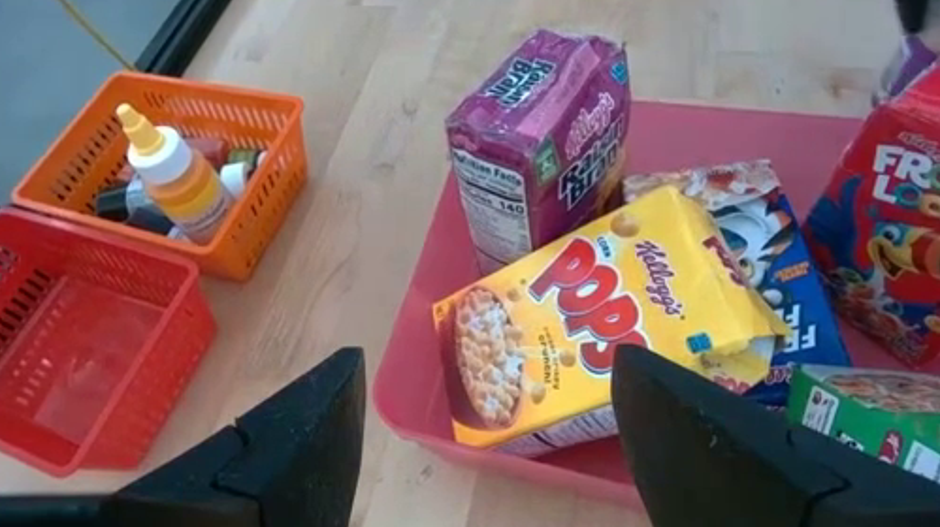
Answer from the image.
### How far does the red box near (916, 224) lie from the point of view of this shot? Roughly is fine.
225 mm

### Give me the width of the purple box near (539, 128), please. Roughly is fine.
78 mm

### Estimate how far from the lens the pink tray near (680, 134) is. Roughly is fine.
306 mm

